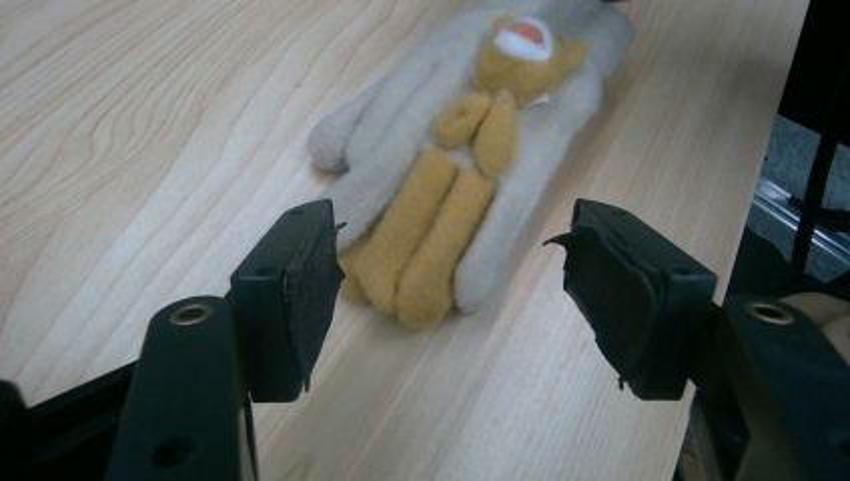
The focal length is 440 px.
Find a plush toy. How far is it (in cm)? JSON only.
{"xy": [486, 147], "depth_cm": 17.3}
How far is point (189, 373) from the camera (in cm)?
6.0
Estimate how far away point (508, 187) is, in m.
0.179
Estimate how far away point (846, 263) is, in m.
0.958
